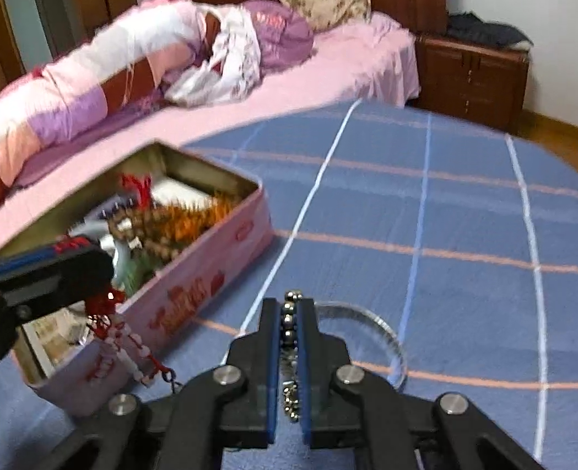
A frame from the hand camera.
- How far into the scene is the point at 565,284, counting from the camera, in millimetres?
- approximately 176 mm
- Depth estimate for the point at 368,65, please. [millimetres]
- approximately 1037 mm
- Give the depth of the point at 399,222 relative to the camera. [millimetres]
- approximately 246 mm
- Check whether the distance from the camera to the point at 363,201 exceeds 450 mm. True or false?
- false
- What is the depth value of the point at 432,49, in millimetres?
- approximately 1259 mm
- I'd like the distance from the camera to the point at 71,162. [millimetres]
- approximately 765 mm
